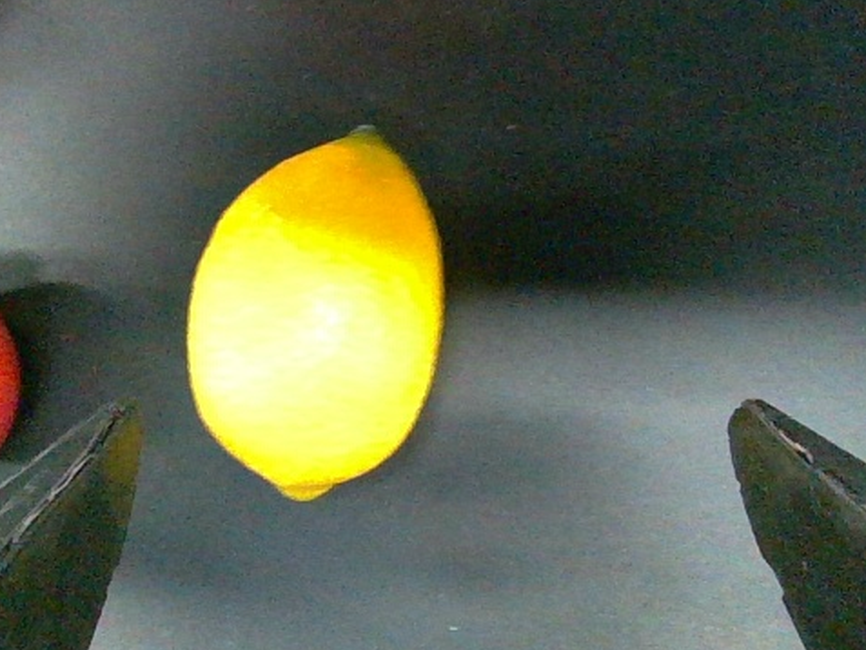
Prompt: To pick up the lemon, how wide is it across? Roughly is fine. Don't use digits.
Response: seven centimetres

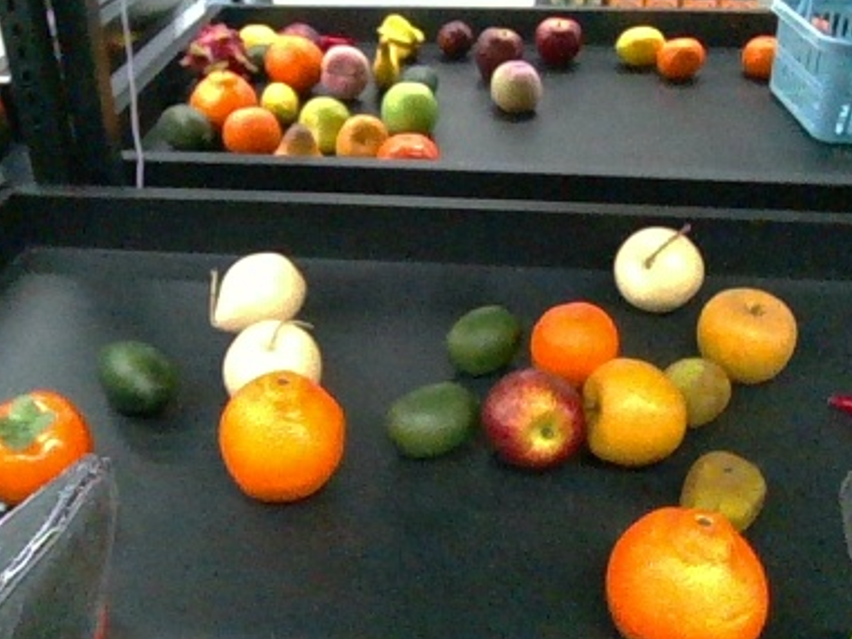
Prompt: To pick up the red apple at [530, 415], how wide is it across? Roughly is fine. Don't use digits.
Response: eight centimetres

